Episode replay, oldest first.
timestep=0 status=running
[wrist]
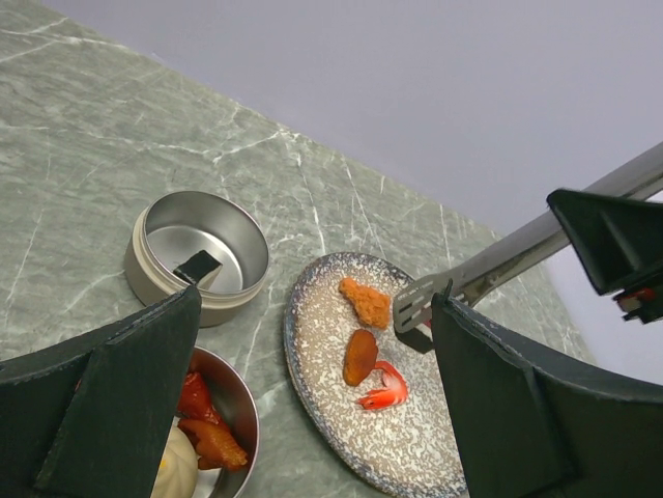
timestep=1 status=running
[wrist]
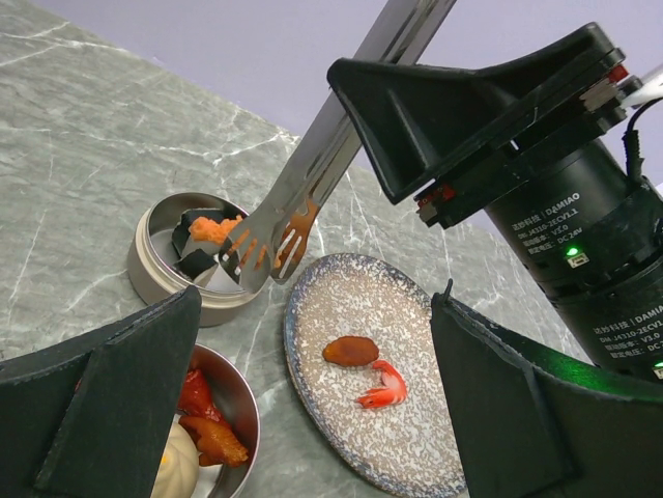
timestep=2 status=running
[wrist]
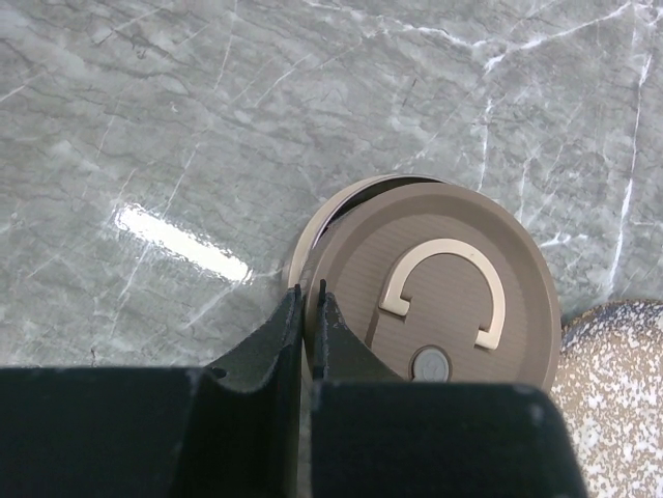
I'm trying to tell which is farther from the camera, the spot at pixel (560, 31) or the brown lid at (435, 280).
the spot at pixel (560, 31)
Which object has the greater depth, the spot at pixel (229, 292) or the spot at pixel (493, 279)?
the spot at pixel (229, 292)
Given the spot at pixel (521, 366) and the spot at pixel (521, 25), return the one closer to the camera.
the spot at pixel (521, 366)
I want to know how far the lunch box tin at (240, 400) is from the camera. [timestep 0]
11.0 in
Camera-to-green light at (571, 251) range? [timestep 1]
6.6 in
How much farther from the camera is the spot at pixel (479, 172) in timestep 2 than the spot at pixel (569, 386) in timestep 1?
7.9 in
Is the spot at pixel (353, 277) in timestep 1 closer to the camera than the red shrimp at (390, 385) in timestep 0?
no
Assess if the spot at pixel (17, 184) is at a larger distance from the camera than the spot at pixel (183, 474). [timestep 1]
yes
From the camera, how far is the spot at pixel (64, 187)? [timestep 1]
14.0 in
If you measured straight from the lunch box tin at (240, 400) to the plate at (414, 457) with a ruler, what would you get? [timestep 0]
7.8 in
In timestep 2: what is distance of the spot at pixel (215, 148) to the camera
8.7 in
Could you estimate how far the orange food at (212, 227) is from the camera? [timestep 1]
12.1 in
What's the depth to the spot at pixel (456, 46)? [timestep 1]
23.3 in
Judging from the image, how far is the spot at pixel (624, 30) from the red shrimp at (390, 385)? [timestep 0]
24.5 in
